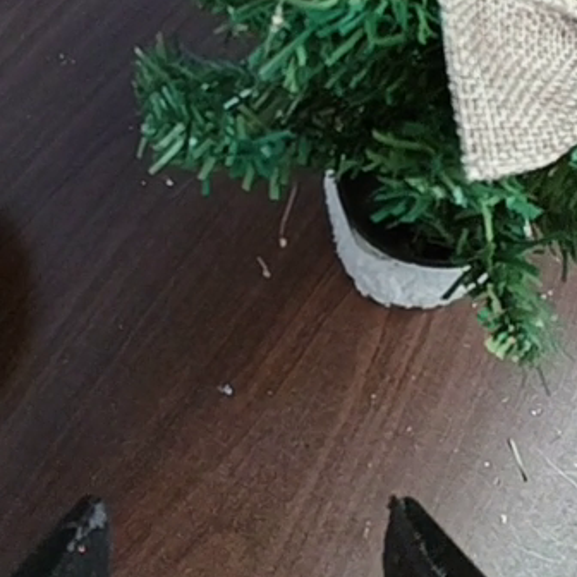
### In the camera image, which side of the gripper is the tree at pixel (364,23) on: left or right?
right

### In relation to the burlap bow at pixel (536,57), is the tree at pixel (364,23) right or left in the image?
left

### Would the fingertips overshoot the tree at pixel (364,23) if the gripper advanced 16 cm?
yes

